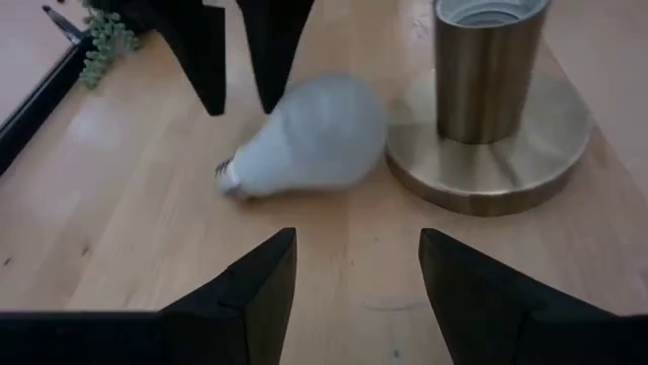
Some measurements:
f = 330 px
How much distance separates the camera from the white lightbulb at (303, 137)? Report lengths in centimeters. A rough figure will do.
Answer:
about 16 cm
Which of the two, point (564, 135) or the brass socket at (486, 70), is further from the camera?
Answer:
point (564, 135)
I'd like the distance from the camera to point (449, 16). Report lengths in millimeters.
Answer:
about 128 mm
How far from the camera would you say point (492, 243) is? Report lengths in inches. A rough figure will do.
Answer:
about 6 in
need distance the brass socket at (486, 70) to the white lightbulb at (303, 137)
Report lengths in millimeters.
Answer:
about 83 mm
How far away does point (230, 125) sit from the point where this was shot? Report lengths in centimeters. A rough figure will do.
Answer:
about 25 cm
